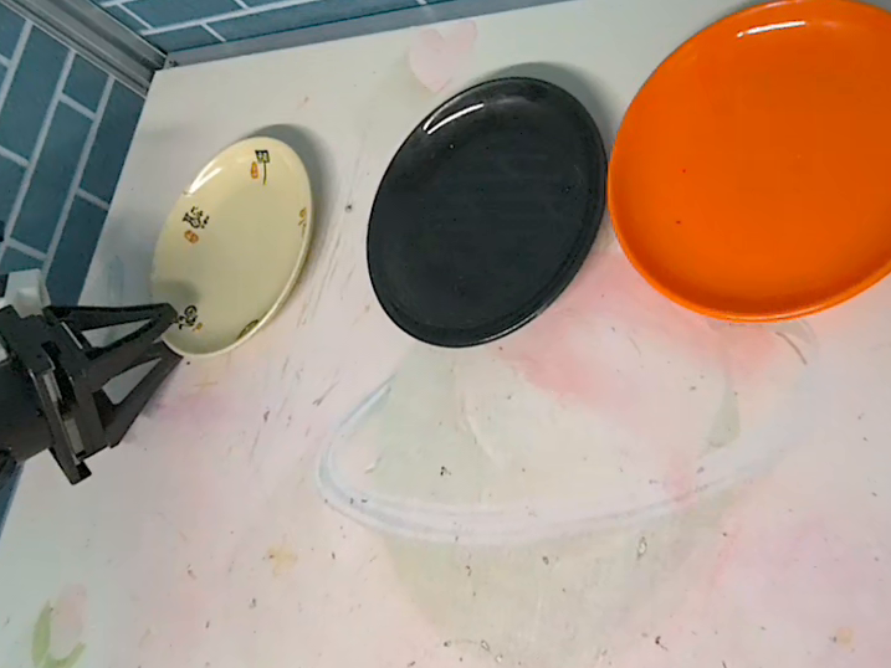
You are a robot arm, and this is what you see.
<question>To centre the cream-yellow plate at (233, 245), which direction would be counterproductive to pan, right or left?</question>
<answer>Right</answer>
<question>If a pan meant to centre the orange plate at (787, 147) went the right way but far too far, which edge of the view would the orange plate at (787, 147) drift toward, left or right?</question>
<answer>Left</answer>
